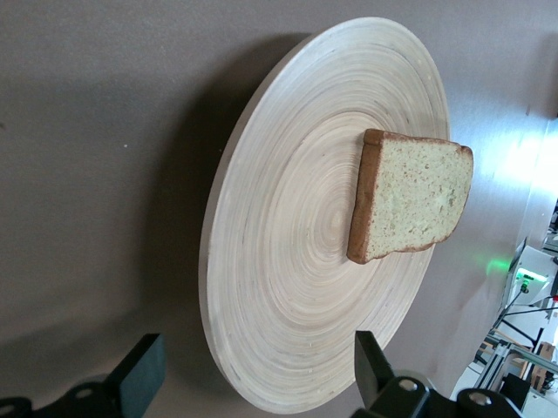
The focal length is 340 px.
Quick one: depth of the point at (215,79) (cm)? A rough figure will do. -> Around 19 centimeters
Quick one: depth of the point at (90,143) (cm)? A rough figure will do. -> Around 15 centimeters
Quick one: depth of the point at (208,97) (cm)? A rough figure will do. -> Around 19 centimeters
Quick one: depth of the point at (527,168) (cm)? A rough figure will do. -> Around 88 centimeters
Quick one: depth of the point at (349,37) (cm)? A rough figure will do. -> Around 20 centimeters
